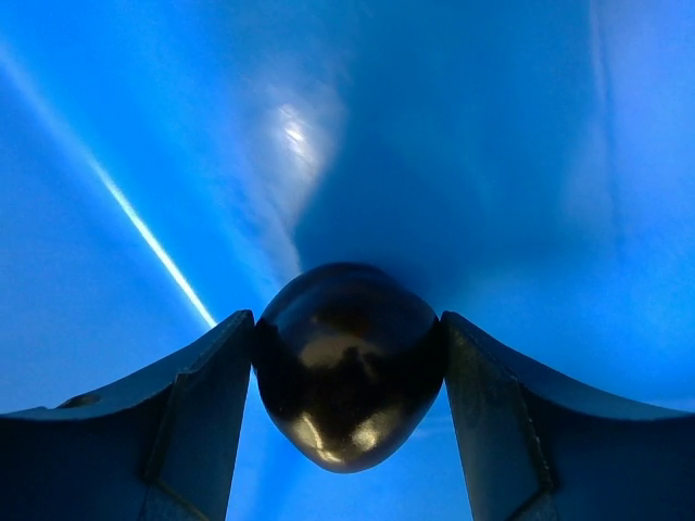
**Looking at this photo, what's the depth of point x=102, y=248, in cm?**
about 17 cm

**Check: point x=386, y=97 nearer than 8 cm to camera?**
no

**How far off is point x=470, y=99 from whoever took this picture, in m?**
about 0.12 m

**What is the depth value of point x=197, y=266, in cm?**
about 19 cm

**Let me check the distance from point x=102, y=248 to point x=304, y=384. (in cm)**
about 11 cm

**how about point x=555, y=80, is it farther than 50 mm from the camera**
yes

